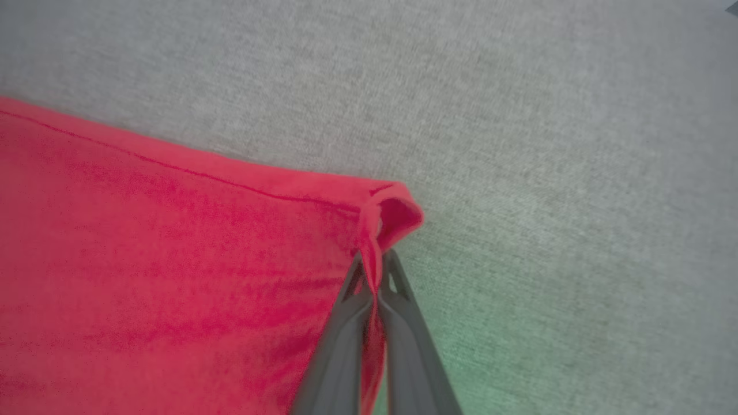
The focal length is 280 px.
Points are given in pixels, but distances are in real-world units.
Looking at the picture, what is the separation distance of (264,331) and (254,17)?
0.130 meters

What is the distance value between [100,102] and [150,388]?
11.4 centimetres

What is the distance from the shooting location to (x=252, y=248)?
4.03 inches

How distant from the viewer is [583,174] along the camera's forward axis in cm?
11.9

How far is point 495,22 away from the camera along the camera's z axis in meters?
0.131

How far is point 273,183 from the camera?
0.339ft

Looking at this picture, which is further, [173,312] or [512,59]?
[512,59]

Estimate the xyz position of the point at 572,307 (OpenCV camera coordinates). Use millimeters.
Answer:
(80, 40, 111)

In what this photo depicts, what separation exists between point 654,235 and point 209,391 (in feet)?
0.603

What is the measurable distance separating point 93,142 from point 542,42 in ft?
0.645

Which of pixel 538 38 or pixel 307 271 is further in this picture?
pixel 538 38

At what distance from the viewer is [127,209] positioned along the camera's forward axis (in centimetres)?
10.4

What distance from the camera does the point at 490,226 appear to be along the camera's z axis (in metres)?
0.113

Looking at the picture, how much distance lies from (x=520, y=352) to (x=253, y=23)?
0.175 metres

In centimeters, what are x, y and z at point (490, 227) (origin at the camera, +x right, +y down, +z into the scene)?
(4.8, 0.8, 11.3)

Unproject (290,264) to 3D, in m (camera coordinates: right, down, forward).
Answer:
(-0.028, 0.020, 0.101)

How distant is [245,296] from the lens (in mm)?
100

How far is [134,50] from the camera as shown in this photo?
0.387 feet

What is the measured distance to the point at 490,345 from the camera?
107 mm

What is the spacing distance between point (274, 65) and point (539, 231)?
0.424 feet
